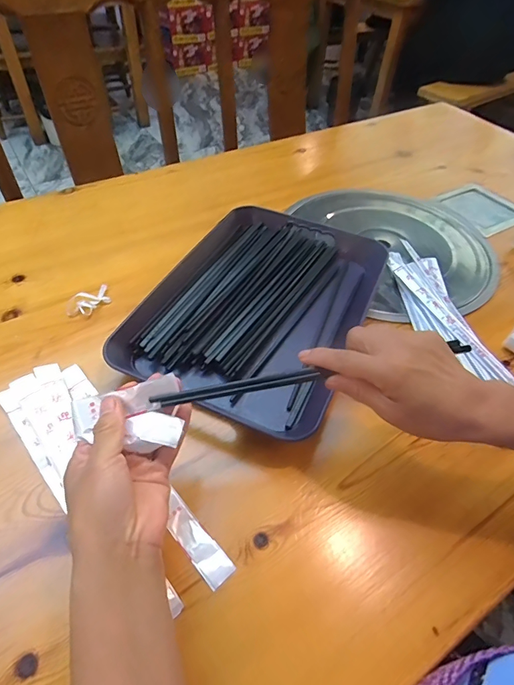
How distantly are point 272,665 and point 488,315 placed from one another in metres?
0.574

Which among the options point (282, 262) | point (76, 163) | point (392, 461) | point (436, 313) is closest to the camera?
point (392, 461)

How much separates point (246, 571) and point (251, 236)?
44.1cm

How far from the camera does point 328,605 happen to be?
0.320 metres

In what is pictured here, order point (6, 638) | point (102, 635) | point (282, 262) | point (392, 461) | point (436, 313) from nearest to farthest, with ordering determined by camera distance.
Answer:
point (102, 635) < point (6, 638) < point (392, 461) < point (436, 313) < point (282, 262)

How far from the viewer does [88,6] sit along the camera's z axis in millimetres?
721

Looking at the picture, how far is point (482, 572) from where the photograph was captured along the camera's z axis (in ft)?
1.099

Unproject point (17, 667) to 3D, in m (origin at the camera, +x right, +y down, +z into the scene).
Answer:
(-0.166, 0.225, 0.284)

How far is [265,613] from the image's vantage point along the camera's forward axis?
0.313 meters

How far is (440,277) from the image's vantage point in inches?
22.78

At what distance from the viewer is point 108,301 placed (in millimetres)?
525

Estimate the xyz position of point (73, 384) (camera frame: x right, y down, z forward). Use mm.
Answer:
(-194, 45, 436)

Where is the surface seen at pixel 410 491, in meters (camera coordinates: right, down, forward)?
(0.142, 0.138, 0.380)

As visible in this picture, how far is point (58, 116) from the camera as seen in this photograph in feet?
2.629

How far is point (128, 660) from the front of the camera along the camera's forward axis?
0.231 meters

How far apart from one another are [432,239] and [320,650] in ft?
1.898

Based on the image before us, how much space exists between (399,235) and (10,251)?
23.11 inches

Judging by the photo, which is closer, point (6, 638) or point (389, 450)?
point (6, 638)

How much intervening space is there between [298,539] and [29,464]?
0.254 m

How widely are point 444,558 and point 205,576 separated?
198mm

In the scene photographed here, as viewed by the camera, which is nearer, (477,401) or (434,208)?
(477,401)

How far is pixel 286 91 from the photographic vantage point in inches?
40.72

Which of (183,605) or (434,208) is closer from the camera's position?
(183,605)
